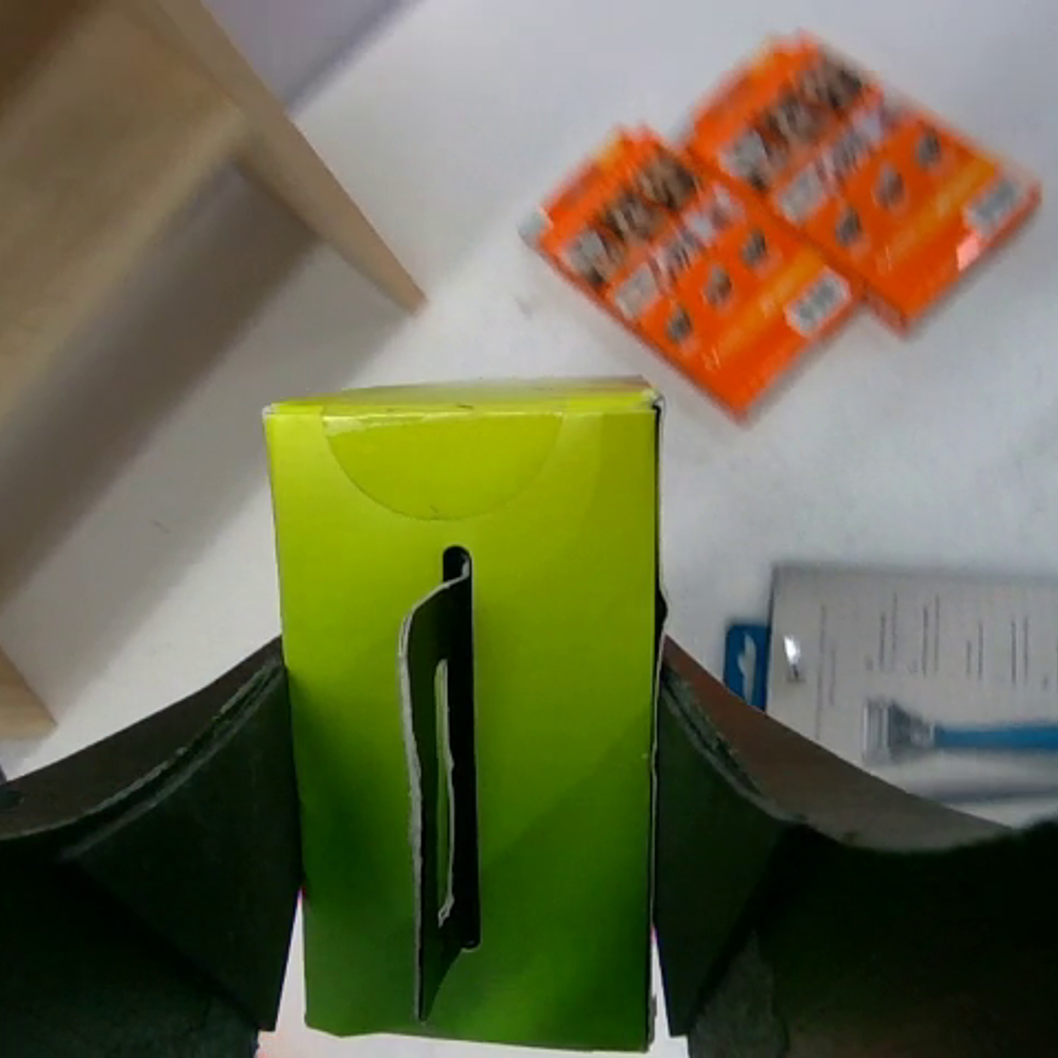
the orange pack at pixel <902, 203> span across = 9.6 centimeters
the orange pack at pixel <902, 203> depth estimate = 48.6 centimeters
